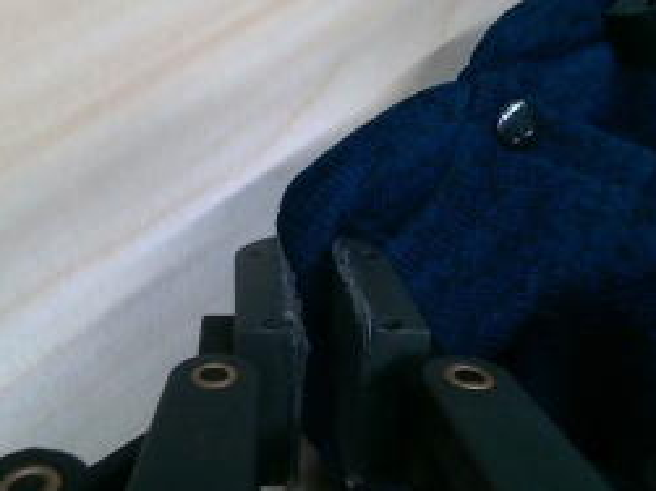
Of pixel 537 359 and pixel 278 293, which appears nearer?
pixel 278 293

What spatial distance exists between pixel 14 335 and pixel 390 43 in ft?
0.46

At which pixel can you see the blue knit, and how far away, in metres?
(620,262), 0.125 metres

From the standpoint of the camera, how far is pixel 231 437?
6.0 cm

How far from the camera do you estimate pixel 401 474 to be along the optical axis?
0.266 ft

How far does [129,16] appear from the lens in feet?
0.53

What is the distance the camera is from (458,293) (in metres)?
0.12

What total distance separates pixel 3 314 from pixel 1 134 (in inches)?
1.91

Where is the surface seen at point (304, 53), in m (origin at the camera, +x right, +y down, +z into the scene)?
(-0.008, -0.058, 0.173)

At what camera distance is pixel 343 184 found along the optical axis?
101mm

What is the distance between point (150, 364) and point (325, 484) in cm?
4.5

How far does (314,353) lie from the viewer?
0.10 meters

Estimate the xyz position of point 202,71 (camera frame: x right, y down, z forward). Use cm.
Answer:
(-3.6, -5.0, 16.0)

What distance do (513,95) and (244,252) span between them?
0.292ft

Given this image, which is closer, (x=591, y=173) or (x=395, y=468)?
(x=395, y=468)

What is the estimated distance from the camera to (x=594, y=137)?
6.16 inches

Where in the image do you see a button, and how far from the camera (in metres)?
[518,121], 0.146 metres

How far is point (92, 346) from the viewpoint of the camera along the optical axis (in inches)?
4.69

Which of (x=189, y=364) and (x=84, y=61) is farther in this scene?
(x=84, y=61)
